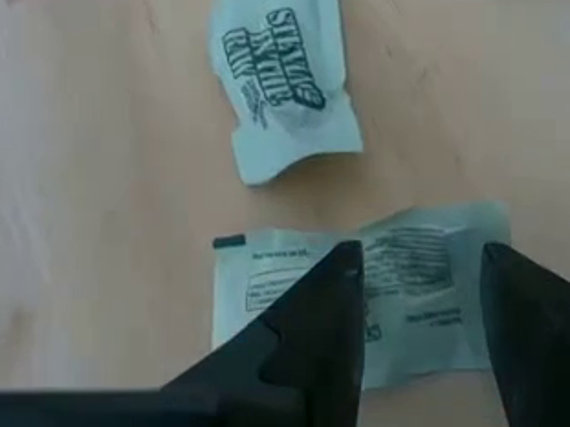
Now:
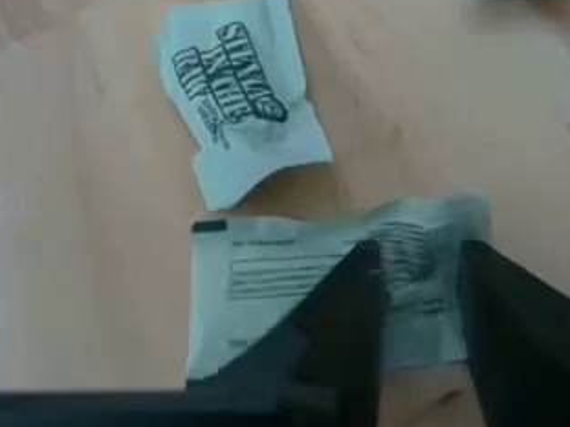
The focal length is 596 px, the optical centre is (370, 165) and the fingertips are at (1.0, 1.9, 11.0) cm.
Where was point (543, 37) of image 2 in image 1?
[564, 0]
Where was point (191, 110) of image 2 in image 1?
[235, 88]
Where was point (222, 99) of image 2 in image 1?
[265, 82]
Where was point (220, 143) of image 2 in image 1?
[259, 123]
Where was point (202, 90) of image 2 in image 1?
[247, 70]
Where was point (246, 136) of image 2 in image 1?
[284, 119]
